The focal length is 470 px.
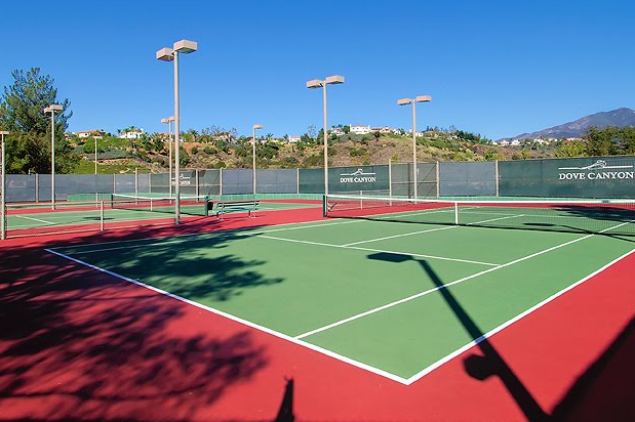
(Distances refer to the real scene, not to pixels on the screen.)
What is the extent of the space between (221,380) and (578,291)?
19.8 feet

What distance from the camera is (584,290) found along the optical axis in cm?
794

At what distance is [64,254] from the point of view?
459 inches

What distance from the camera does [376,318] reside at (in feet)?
20.7

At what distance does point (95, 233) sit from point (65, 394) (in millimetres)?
13142

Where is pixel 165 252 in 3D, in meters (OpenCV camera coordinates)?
(-3.91, 1.05, 12.09)

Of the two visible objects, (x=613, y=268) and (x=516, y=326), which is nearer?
(x=516, y=326)

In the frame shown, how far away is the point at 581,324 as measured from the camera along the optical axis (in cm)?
620

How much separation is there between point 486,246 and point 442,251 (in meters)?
1.59

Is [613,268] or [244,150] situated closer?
[613,268]

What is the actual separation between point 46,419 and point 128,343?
170cm

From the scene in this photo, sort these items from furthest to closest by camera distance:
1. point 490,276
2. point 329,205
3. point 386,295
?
point 329,205
point 490,276
point 386,295

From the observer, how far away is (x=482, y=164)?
32.8 m

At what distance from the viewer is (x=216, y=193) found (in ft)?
125

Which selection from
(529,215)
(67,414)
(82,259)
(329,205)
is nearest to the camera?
(67,414)

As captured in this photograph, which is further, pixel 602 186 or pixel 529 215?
pixel 602 186

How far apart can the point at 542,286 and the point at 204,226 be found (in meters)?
12.7

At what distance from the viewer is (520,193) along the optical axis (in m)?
31.5

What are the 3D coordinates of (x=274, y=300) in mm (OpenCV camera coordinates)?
(-667, 1337, 7264)

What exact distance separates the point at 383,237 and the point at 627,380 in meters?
9.85

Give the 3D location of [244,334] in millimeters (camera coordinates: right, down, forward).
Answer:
(-882, 1459, 5756)

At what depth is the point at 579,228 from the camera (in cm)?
1625

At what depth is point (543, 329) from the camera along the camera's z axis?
5984mm
